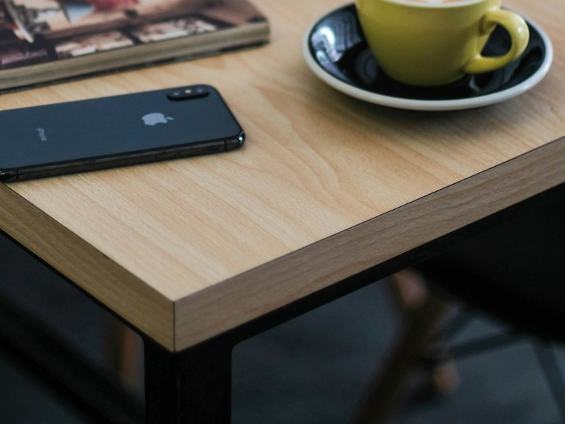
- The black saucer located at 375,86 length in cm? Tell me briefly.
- Measured along its longest side, the black saucer located at 375,86 is about 13.3 cm.
